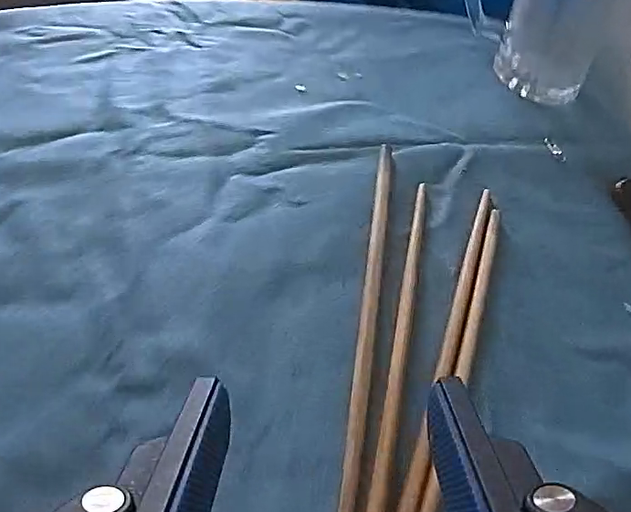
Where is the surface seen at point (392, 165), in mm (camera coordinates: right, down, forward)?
(46, -54, 334)

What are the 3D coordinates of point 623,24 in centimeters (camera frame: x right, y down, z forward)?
(35.4, -26.7, 53.7)

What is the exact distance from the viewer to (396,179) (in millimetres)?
326

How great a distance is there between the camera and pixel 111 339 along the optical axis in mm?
229

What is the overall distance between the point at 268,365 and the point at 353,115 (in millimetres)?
195

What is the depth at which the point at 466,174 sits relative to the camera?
34.0cm

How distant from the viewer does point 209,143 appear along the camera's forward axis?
32.3 centimetres

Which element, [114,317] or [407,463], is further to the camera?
[114,317]

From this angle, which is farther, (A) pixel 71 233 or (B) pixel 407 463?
(A) pixel 71 233

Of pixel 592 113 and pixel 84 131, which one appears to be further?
pixel 592 113

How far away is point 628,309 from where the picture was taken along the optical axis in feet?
0.934

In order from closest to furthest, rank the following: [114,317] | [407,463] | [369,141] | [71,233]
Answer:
[407,463]
[114,317]
[71,233]
[369,141]

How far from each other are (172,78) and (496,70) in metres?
0.267

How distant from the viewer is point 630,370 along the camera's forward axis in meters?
0.257

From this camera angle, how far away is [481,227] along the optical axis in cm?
30.6

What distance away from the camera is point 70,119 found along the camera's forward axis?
322mm

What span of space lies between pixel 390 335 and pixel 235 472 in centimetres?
9.5

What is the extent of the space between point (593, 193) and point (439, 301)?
16.6cm

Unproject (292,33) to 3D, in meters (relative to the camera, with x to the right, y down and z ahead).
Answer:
(-0.019, -0.181, 0.431)

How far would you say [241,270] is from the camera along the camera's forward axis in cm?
26.6

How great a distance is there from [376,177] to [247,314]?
12.4 centimetres

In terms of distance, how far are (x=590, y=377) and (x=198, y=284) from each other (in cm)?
19.7

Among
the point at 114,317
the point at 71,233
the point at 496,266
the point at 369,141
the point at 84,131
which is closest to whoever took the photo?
the point at 114,317
